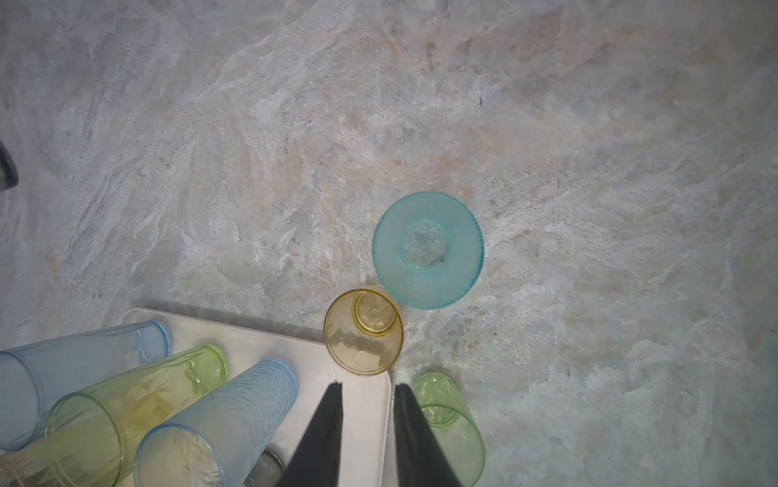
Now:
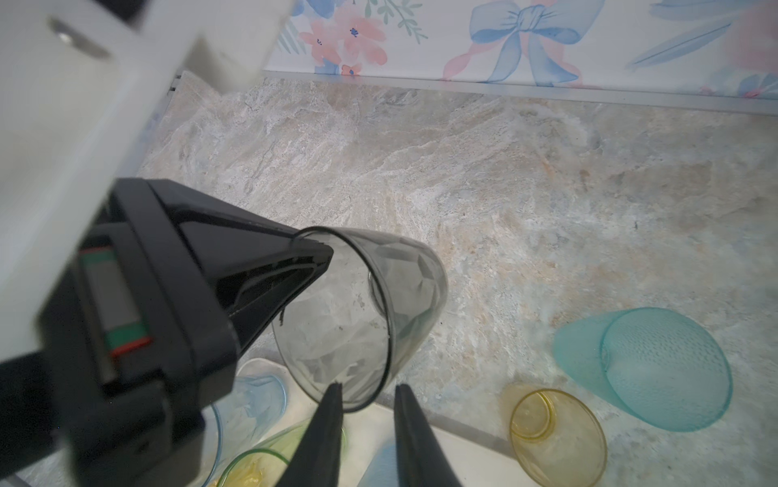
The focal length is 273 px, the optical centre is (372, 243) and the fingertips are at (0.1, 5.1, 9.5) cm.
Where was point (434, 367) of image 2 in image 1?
[296, 285]
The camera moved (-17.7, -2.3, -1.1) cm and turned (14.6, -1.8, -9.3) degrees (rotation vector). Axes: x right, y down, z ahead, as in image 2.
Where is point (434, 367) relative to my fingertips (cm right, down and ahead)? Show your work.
Same point in image 1: (296, 285)
Lens distortion: small
Without the rotation = (296, 285) rotated by (-14.6, 1.8, 9.3) degrees = (288, 346)
Parallax in x = 288 - 434 = -146 px
Pixels from centre = 288 - 372 = -84 px
Depth = (focal length * move right - pixels from centre * move ahead) / parallax = (273 * (-17.7) - (-84) * (-1.1)) / (-146) = (-4832.1 - 92.4) / (-146) = -4924.5 / (-146) = 33.7 cm
Right of the camera: about 7.7 cm
Down from the camera: about 14.2 cm
From the fingertips = (right, down, depth) - fingertips = (7.7, 14.2, 33.7) - (0.1, 5.1, 9.5) = (7.6, 9.1, 24.2) cm
Is that point where the fingertips would close? no
